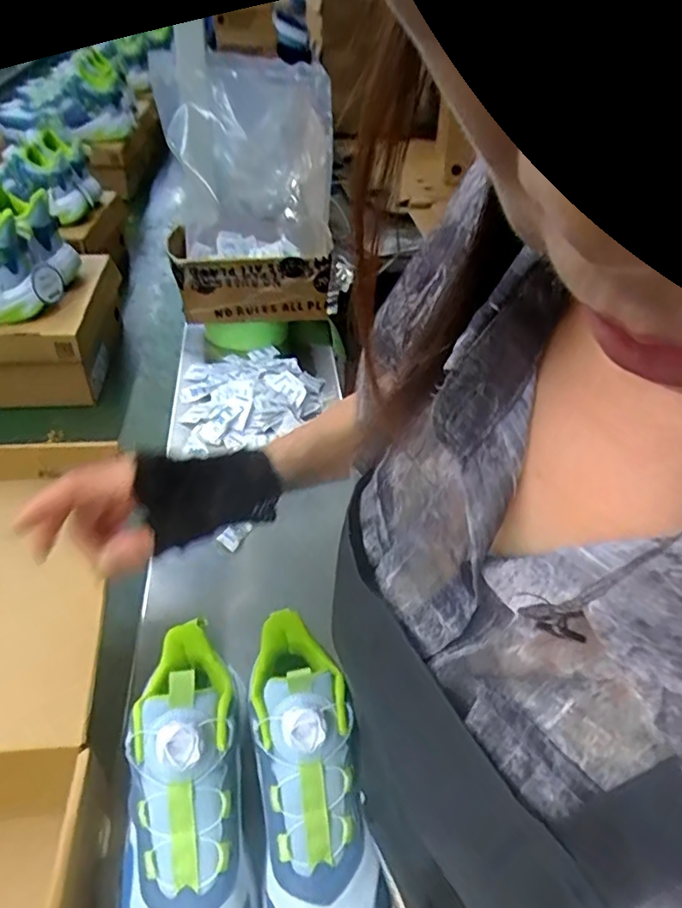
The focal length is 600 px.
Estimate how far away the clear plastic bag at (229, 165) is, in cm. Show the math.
Opposite edges: (240, 54), (240, 257)
Actual size ≈ 29.9 cm
Apparent size = 257 - 54 = 203 px
Distance from the camera = focal length × actual size / apparent size = 600 × 29.9 / 203 = 88.4 cm
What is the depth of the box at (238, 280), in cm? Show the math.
Opposite edges: (171, 269), (330, 280)
Actual size ≈ 24.5 cm
Apparent size = √((330 - 171)² + (280 - 269)²) = 159 px
Distance from the camera = focal length × actual size / apparent size = 600 × 24.5 / 159 = 92.5 cm
